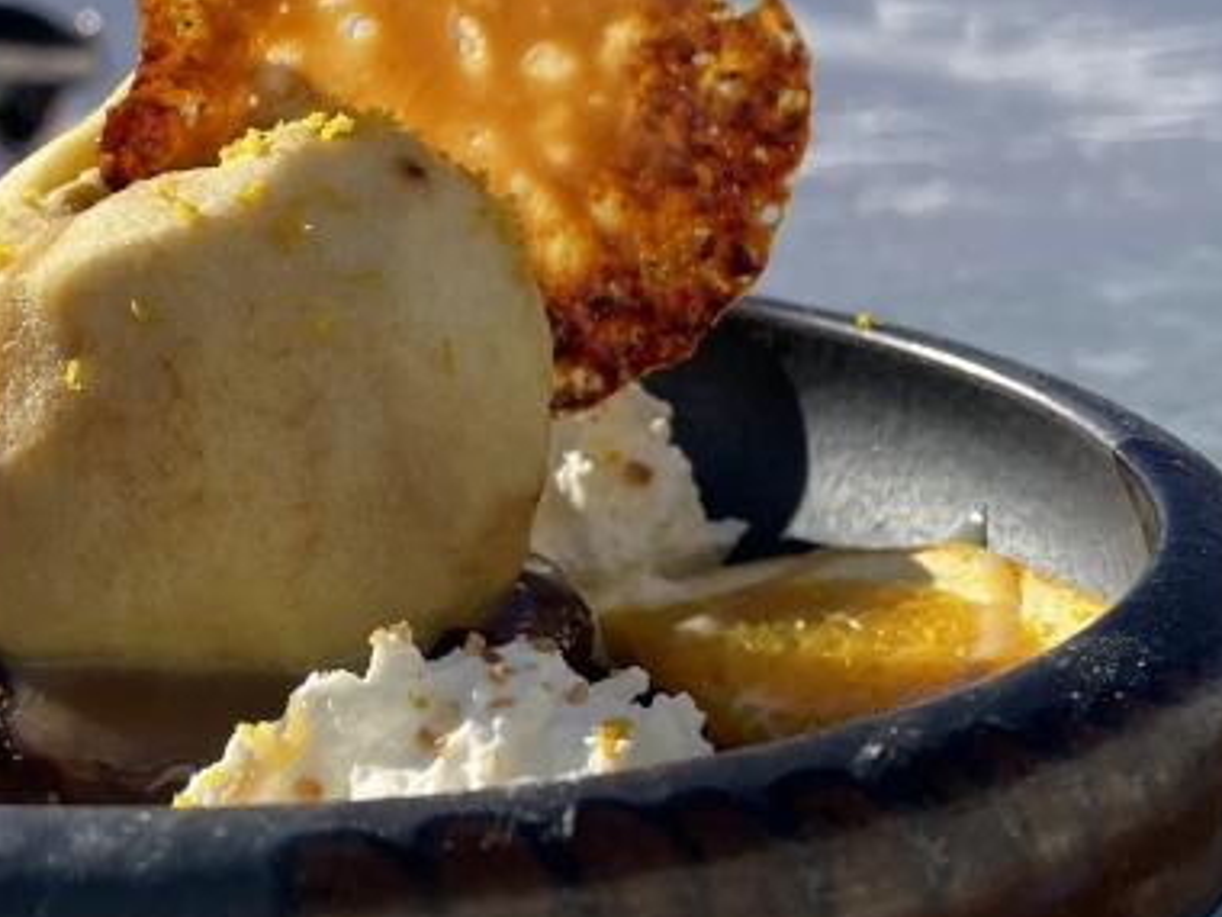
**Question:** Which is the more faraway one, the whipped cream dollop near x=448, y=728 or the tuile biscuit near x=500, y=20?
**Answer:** tuile biscuit

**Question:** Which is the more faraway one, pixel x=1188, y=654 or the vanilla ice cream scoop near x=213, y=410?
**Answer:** vanilla ice cream scoop near x=213, y=410

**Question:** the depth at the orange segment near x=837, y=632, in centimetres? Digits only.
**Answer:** 31.1

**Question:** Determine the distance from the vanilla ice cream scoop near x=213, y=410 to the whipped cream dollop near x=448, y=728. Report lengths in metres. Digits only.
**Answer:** 0.040

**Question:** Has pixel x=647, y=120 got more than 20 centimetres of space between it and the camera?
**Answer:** Yep

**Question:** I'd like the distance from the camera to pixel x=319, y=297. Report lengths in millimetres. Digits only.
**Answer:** 300

